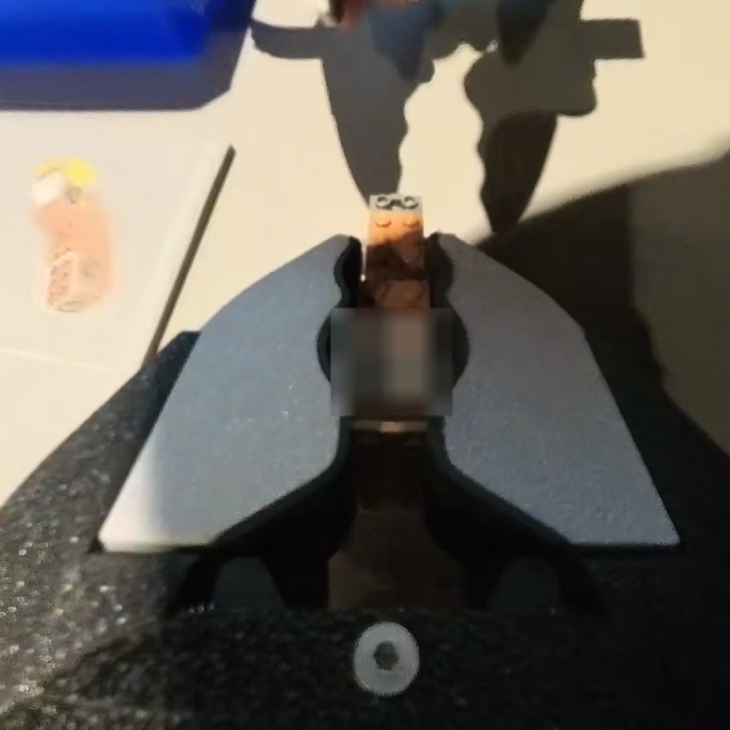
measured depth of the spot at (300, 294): 4.1 in
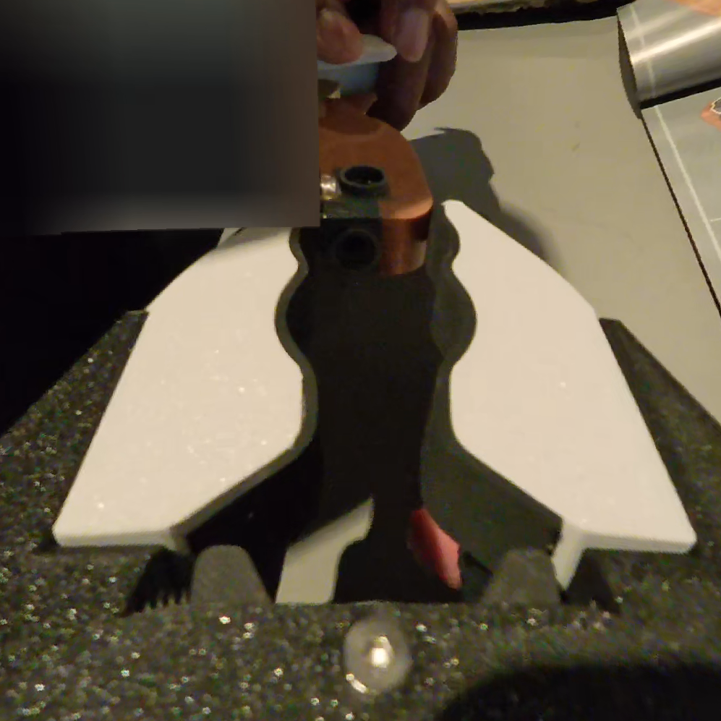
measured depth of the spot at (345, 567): 8.1 in
